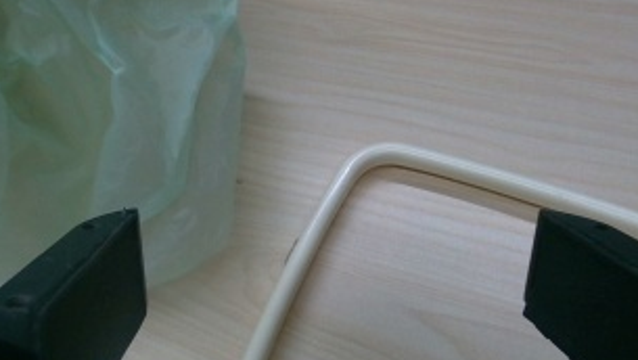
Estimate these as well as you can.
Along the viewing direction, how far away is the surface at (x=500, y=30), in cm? Roughly 28.8 centimeters.
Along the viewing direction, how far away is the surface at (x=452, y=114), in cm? Roughly 25.8 centimeters.
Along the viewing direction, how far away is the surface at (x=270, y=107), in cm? Roughly 27.5 centimeters.
